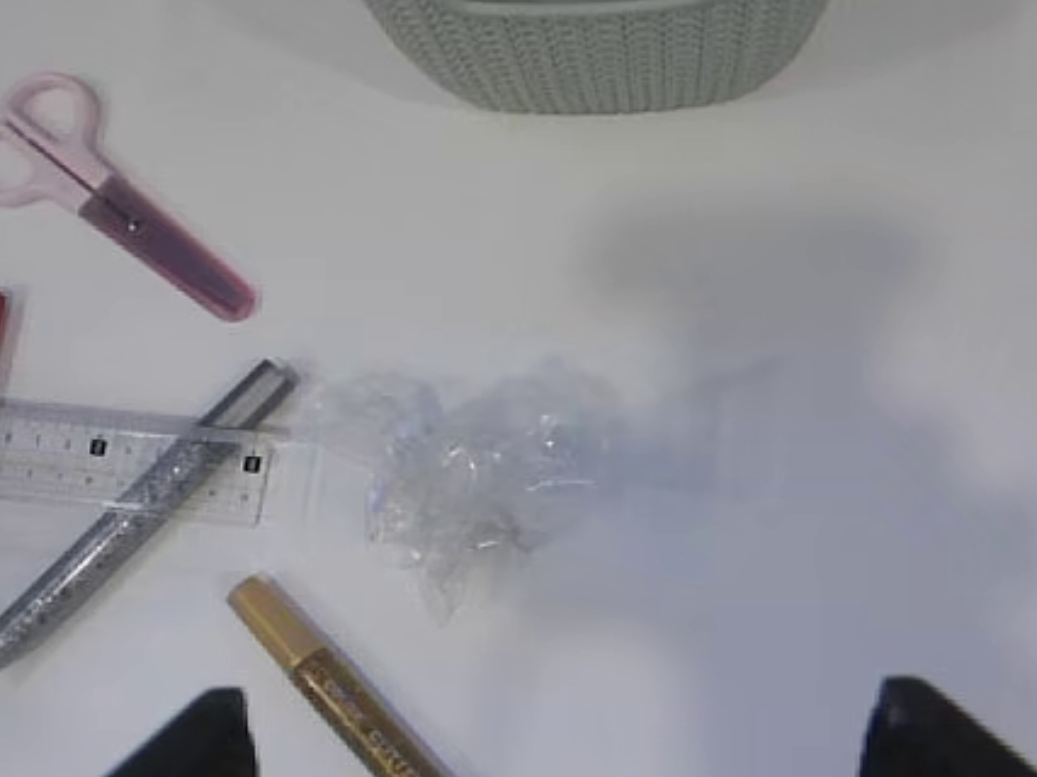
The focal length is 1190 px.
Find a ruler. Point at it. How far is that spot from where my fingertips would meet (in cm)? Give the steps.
Where the fingertips would meet: at (552, 716), depth ≈ 12.1 cm
Ruler: at (54, 452), depth ≈ 37.4 cm
Forward = object depth - fingertip depth = 37.4 - 12.1 = 25.3 cm
Right of the fingertips ≈ -15.7 cm
Down from the fingertips ≈ -3.0 cm
Straight-line distance = √(forward² + right² + down²) = √(25.3² + (-15.7)² + (-3.0)²) = 29.9 cm
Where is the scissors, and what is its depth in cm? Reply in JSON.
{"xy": [76, 178], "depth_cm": 41.0}
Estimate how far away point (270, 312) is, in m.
0.39
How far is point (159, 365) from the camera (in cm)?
39.3
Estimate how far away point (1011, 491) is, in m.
0.35
